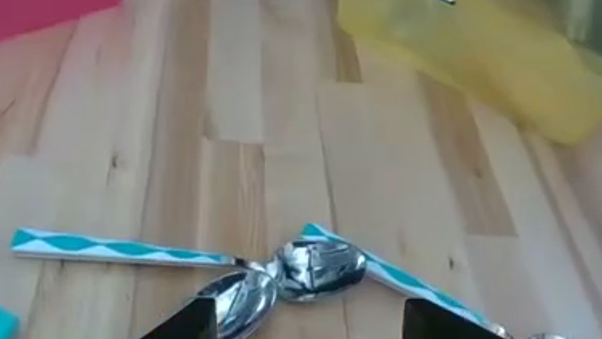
Prompt: Could you tell me how far to the left or right the yellow tray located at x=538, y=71 is from the fingers? Measure in centimeters.
Response: 20.0 centimeters to the right

Prompt: Forward distance along the approach axis, fingertips to the yellow tray? Measure in centimeters.
Response: about 32.0 centimeters

Prompt: Camera frame question: should the TCP go up or down to point at the yellow tray?
Response: up

